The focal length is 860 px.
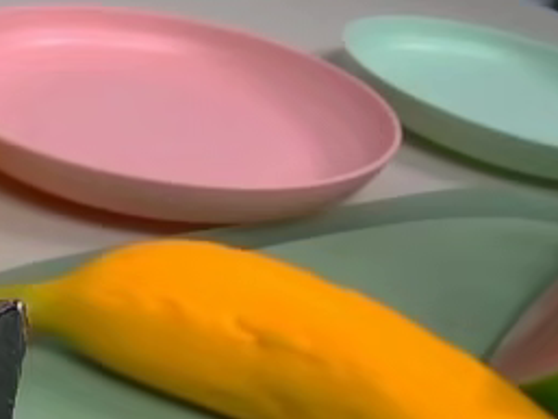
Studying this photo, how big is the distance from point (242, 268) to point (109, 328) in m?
0.034

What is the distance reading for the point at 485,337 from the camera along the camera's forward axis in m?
0.268

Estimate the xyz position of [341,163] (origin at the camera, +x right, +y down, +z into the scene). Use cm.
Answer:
(2.6, -1.8, 35.6)

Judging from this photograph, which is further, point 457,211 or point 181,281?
point 457,211

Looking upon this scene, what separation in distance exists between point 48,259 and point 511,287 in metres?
0.157

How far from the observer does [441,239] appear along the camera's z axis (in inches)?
12.81

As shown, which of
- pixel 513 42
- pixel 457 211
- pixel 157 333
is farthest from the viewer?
pixel 513 42

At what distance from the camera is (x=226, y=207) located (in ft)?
0.917

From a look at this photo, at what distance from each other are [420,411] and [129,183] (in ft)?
0.419

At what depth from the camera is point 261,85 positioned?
1.375ft

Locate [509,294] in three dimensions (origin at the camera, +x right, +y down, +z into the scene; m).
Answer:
(0.079, 0.029, 0.298)

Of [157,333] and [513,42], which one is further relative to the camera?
[513,42]

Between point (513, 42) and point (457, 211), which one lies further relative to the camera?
point (513, 42)

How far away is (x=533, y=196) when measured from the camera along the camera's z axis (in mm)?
383

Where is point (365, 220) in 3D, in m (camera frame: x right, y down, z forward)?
(0.033, 0.004, 0.328)

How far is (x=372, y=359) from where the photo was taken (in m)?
0.183

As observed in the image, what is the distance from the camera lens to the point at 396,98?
40.7cm

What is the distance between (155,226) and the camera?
287 millimetres

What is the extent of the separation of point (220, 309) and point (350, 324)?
0.098ft

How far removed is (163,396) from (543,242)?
0.192 m

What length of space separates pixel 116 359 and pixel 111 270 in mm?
22

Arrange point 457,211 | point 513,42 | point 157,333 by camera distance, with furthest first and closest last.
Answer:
point 513,42 → point 457,211 → point 157,333

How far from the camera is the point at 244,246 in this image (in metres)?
0.286
